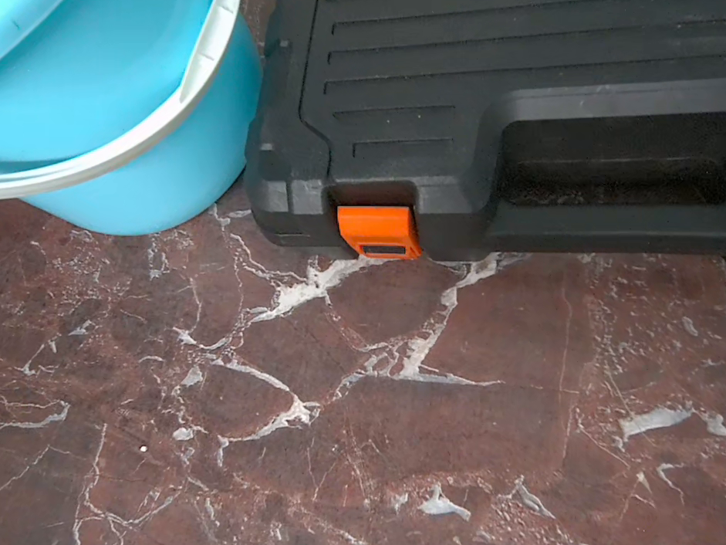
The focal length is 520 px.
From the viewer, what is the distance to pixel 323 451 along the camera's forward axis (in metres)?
0.289

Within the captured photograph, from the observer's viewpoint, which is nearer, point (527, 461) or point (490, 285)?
point (527, 461)

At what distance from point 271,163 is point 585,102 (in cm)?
15.0

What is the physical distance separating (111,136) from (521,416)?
0.242 metres

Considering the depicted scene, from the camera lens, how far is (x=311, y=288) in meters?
0.322

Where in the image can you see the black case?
(682, 30)

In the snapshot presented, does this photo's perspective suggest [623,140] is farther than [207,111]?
No

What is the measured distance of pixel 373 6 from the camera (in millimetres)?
277

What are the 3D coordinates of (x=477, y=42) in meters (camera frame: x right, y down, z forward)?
(0.056, -0.105, 0.254)

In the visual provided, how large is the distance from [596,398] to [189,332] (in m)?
0.242

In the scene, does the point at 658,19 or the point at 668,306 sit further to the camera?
the point at 668,306

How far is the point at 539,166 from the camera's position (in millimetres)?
271

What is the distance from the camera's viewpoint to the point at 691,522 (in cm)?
23.6

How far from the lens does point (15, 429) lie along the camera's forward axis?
34.3cm

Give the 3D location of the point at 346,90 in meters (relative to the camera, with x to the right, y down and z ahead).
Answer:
(-0.008, -0.085, 0.266)

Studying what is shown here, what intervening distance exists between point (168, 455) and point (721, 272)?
0.323 metres

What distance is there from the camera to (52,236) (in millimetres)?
386

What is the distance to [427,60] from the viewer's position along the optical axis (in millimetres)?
258
